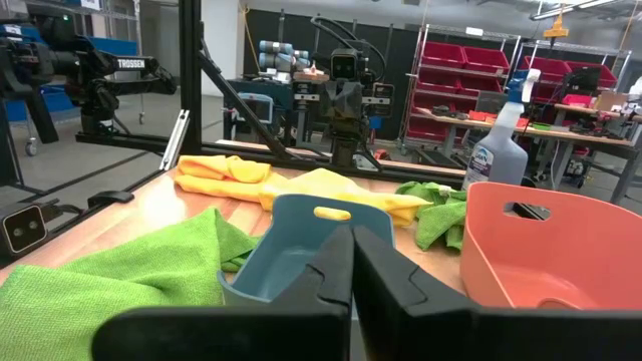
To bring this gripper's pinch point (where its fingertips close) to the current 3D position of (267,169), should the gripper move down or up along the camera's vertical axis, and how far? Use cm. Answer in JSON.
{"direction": "up", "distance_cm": 4.3}

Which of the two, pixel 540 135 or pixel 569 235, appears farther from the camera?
pixel 540 135

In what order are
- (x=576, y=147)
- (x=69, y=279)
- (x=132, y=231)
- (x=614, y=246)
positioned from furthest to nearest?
(x=576, y=147), (x=132, y=231), (x=614, y=246), (x=69, y=279)

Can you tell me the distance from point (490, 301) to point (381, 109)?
14.40 inches

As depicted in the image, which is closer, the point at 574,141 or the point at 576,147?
the point at 574,141

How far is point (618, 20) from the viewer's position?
3830 millimetres

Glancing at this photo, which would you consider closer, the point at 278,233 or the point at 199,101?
the point at 278,233

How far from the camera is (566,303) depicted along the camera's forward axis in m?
0.382

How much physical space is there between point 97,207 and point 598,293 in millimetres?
675

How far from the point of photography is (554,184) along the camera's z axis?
3.352 meters

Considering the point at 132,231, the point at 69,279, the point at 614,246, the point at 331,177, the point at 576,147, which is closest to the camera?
the point at 69,279

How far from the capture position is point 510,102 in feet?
2.048

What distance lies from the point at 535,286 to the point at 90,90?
0.894 meters

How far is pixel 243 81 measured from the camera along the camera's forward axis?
2.619 m

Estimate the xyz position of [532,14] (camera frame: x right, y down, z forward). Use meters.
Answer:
(2.490, -2.014, 3.863)

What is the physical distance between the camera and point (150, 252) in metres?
0.317

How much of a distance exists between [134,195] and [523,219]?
57.8cm

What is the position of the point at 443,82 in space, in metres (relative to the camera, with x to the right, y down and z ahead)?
(1.379, -1.152, 3.748)

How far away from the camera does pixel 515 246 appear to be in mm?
420

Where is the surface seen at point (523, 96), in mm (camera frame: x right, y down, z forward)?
(361, -156, 586)

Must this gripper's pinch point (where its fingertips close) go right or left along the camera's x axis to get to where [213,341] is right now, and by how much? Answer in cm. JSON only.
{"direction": "left", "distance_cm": 2.3}

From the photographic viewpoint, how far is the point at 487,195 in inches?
16.24

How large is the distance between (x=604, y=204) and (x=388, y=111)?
0.330 meters

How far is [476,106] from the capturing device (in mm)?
3444

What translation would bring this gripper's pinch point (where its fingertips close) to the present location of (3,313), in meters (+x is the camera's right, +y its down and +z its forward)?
(-0.227, 0.070, 0.109)

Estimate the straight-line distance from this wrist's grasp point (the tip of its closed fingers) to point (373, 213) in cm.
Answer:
28.5

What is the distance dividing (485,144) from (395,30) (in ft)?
12.126
